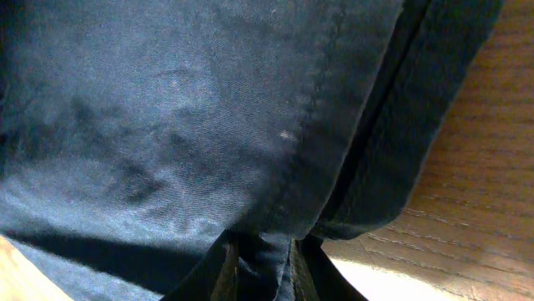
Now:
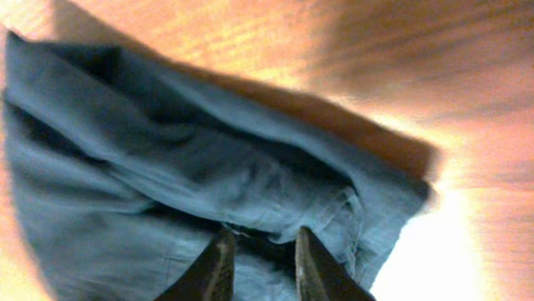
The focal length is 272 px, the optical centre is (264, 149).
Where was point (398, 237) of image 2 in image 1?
out of view
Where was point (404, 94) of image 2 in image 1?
out of view
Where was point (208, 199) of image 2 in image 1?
out of view
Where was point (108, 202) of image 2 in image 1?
out of view
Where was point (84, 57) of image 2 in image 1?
out of view
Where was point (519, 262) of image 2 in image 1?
out of view
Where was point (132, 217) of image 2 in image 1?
out of view
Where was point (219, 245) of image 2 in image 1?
on the gripper
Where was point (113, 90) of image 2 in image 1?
out of view
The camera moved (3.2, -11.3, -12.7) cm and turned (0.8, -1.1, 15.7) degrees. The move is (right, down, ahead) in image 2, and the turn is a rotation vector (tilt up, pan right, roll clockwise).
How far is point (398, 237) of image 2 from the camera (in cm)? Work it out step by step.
Same point in image 1: out of view, so can't triangulate
Estimated depth: about 14.0 cm
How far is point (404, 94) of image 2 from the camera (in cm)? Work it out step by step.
Same point in image 1: out of view, so can't triangulate
Estimated depth: about 11.8 cm
